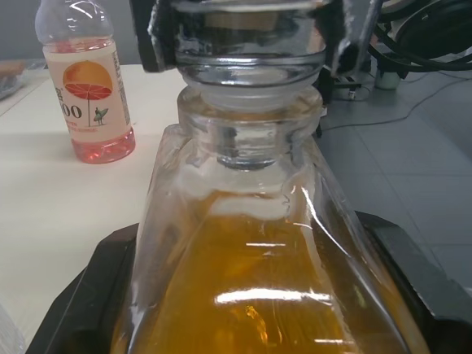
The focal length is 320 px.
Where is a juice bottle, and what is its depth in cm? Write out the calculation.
Pixel: (75, 30)
Endpoints: (55, 87), (119, 67)
Size in pixels = sqrt((119 - 55)^2 + (87 - 67)^2) = 67 px
Physical size: about 6.0 cm
Depth = focal length * physical size / size in pixels = 320 * 6.0 / 67 = 28.7 cm
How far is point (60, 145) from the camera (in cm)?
35.6
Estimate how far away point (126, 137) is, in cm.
32.9
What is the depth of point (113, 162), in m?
0.323
